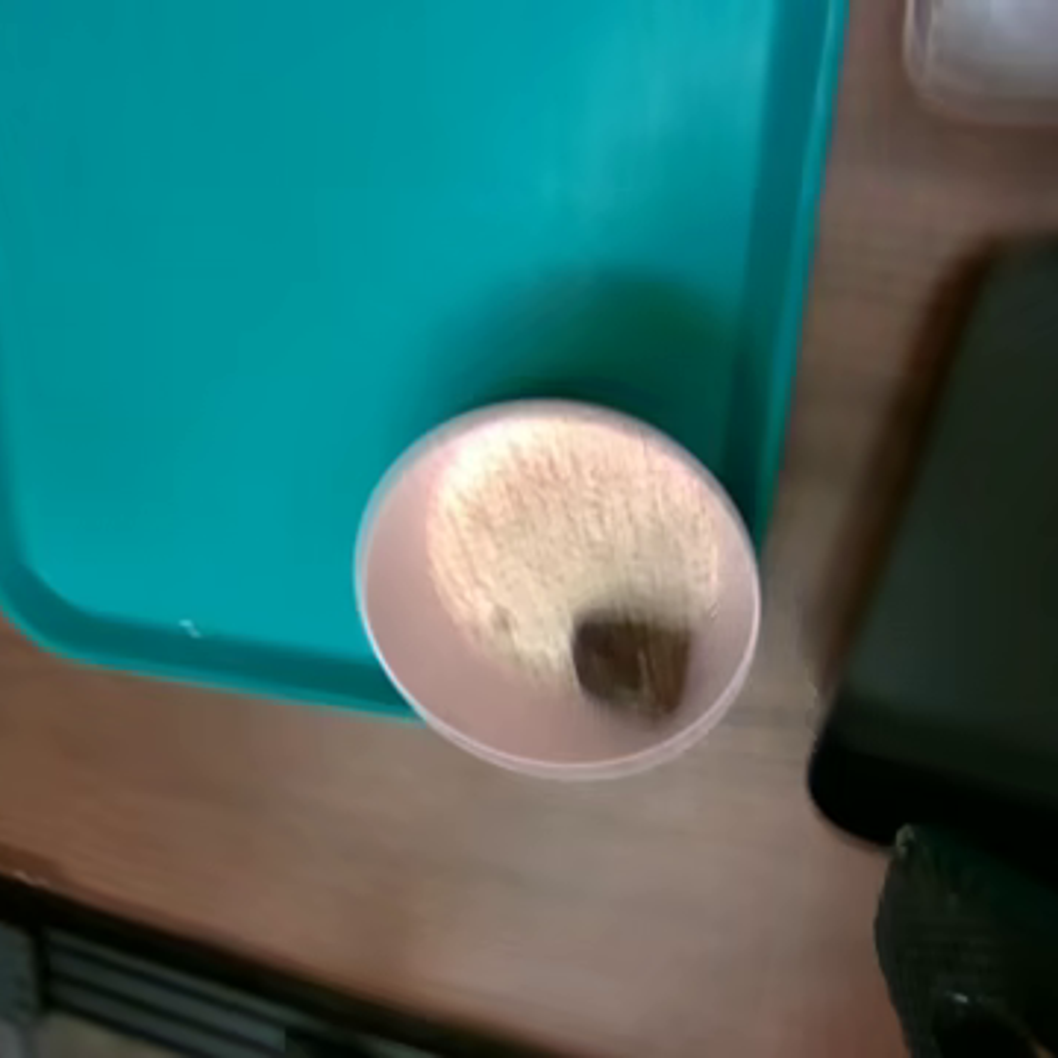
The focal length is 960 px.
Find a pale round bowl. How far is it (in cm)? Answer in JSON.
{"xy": [521, 721], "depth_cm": 32.1}
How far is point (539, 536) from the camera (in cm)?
31.7
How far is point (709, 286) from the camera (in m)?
0.288
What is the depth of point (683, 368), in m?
0.299
